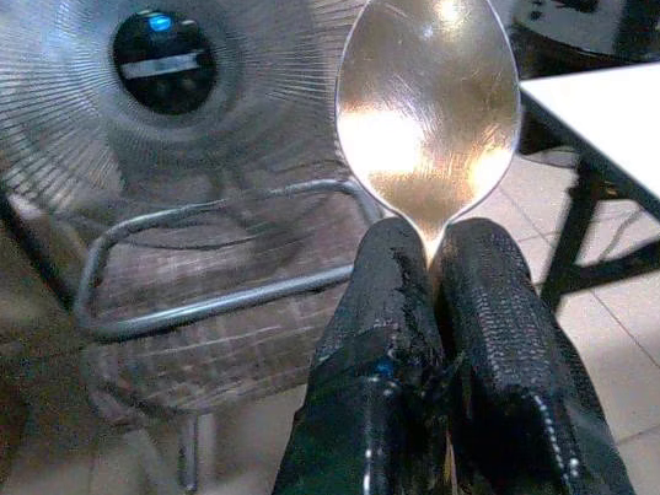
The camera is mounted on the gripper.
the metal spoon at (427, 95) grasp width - 4.5 centimeters
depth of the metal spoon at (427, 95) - 11.2 centimeters
